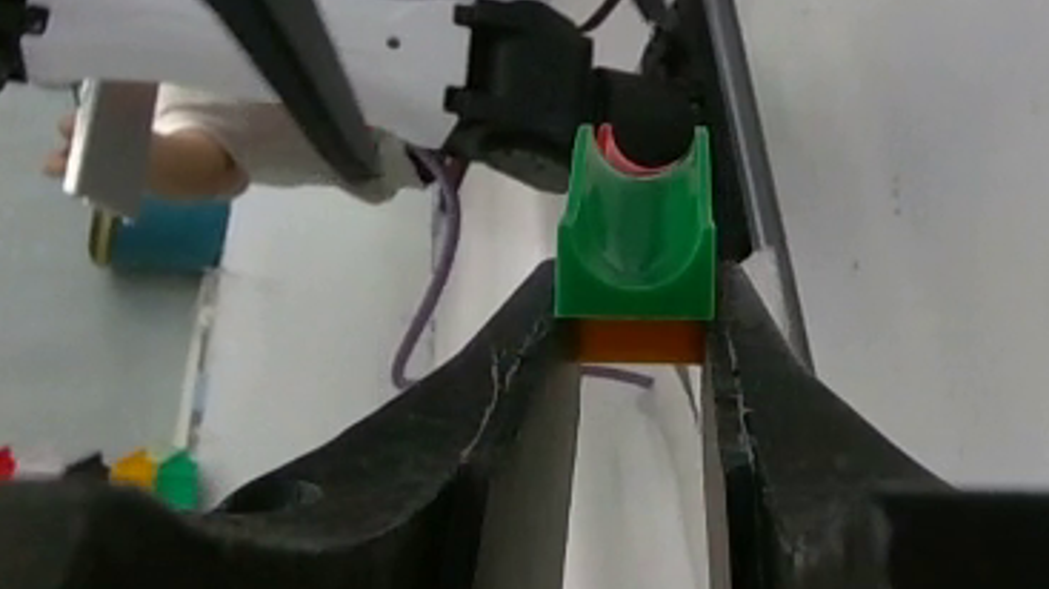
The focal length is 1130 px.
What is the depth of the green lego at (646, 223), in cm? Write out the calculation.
True span ≈ 1.7 cm
Endpoints: (561, 223), (713, 223)
Span in pixels = 713 − 561 = 152 px
Distance from the camera = focal length × true span / span in pixels = 1130 × 1.7 / 152 = 12.6 cm
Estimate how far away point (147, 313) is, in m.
2.624
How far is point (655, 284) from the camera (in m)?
0.123
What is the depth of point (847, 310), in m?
0.487
